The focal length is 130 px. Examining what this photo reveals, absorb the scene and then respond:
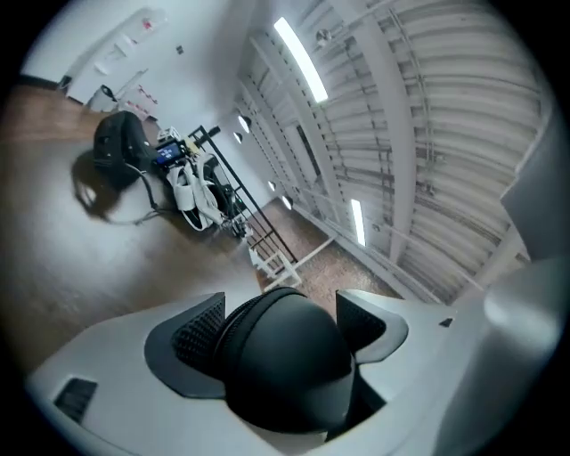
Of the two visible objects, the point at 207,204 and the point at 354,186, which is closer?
the point at 207,204

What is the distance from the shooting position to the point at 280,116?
3172mm

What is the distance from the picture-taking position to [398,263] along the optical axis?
2.413 meters

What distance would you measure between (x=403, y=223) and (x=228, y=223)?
244.6 cm

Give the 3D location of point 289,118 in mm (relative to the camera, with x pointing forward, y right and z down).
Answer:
(2934, 253, -2665)

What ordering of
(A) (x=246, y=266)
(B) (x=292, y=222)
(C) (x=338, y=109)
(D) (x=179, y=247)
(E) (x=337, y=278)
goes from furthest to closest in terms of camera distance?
(B) (x=292, y=222)
(E) (x=337, y=278)
(C) (x=338, y=109)
(A) (x=246, y=266)
(D) (x=179, y=247)

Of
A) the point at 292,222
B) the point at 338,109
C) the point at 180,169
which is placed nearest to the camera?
the point at 180,169

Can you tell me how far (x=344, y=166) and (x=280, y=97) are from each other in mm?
2271

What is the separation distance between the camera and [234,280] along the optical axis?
0.446 m

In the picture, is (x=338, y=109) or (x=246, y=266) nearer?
(x=246, y=266)

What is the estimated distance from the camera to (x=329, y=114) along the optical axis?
1967 mm

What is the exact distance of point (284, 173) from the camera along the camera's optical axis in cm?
509.4

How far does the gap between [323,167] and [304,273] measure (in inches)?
114.03

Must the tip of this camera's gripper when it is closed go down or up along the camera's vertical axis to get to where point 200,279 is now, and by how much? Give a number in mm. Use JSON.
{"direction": "down", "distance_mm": 90}

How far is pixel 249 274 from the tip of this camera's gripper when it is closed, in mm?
553

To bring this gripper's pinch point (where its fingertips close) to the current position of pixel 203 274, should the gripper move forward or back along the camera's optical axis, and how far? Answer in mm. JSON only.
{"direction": "forward", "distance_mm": 210}

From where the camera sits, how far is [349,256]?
11.430 ft

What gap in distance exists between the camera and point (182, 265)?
0.269 m

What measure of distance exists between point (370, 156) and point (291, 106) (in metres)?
1.774

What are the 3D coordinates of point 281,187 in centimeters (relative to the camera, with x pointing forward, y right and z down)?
(531.5, 7.4, -143.5)

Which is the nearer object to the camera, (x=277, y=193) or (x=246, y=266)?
(x=246, y=266)

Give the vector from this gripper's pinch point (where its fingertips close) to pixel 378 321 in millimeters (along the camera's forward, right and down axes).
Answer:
(-62, 40, -5)

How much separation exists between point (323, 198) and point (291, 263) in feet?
7.175

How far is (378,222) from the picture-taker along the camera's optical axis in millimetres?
2211

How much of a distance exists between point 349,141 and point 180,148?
102.29 inches

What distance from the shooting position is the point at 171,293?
0.640ft

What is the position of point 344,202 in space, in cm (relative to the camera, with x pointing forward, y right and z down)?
(344.7, 175.0, -55.9)
